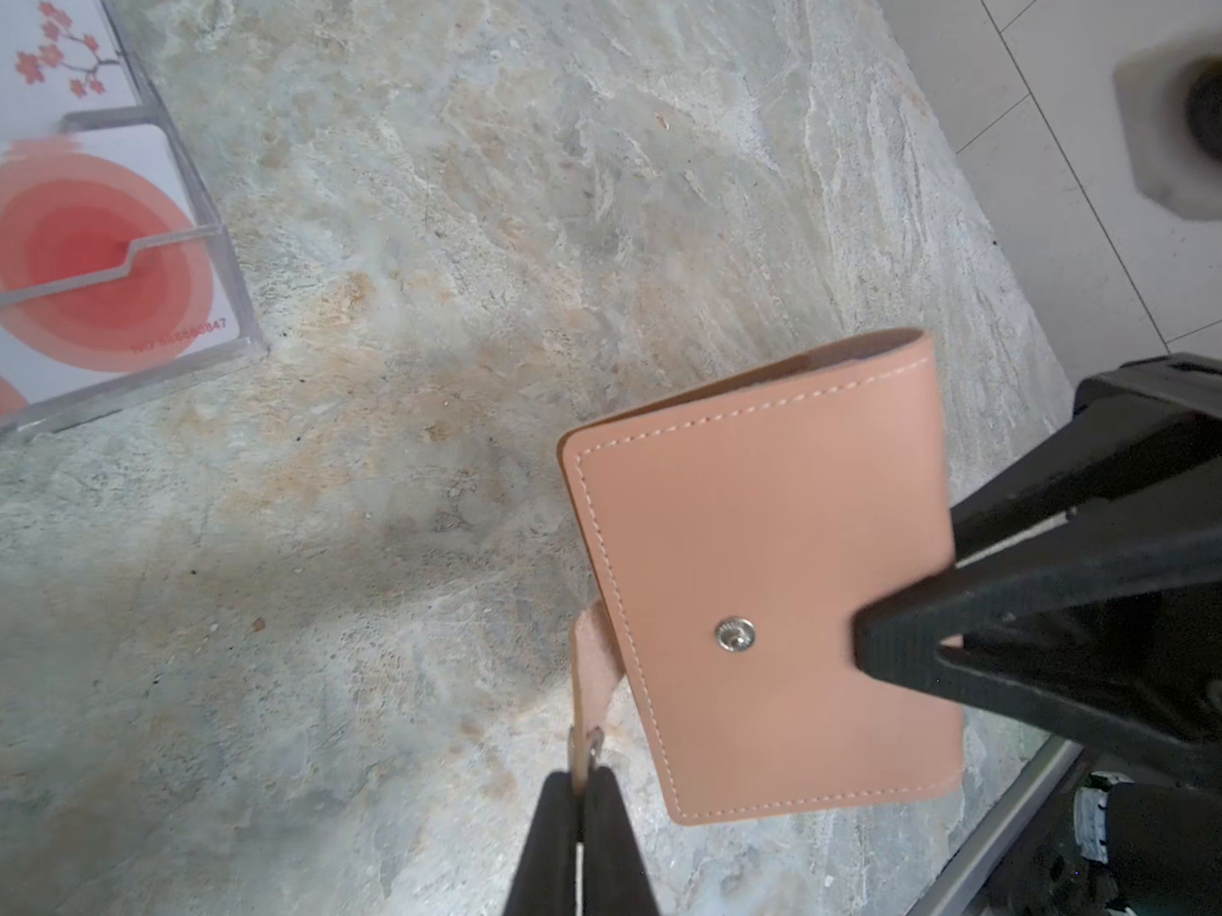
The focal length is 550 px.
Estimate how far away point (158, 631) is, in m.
0.160
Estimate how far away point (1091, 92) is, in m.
0.462
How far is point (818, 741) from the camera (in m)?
0.136
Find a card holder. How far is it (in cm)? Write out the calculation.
Pixel: (761, 496)
Edges: (604, 607), (952, 558)
Size in pixels = sqrt((952 - 604)^2 + (607 - 558)^2) = 351 px
True size ≈ 7.7 cm
Depth = focal length * true size / size in pixels = 550 * 7.7 / 351 = 12.1 cm
